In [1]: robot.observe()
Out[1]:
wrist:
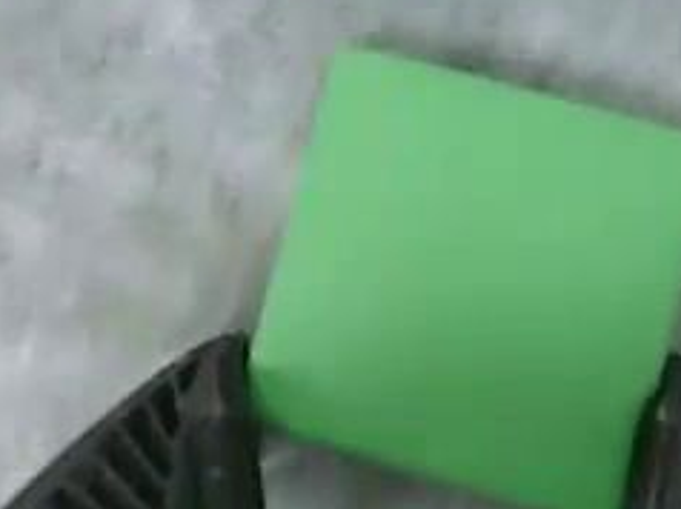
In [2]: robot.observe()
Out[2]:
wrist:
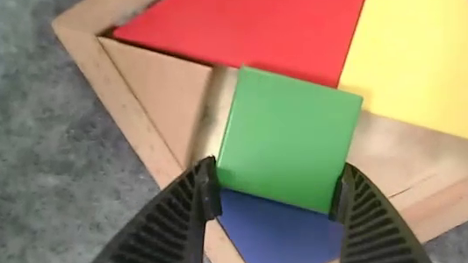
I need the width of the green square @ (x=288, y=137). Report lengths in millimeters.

37 mm

